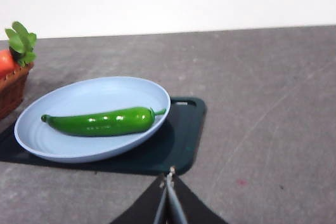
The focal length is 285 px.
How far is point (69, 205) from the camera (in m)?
0.286
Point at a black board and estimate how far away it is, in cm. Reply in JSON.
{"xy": [181, 131], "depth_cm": 36.7}
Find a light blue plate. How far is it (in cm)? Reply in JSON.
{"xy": [64, 98], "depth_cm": 43.4}
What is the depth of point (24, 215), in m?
0.280
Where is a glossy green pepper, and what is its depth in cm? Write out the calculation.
Pixel: (102, 121)
Endpoints: (52, 127), (154, 119)
Span in the image = √((154 - 52)² + (127 - 119)²) = 102 px
Real span ≈ 13.3 cm
Depth = focal length × real span / span in the image = 285 × 13.3 / 102 = 37.2 cm
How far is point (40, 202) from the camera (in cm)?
29.2
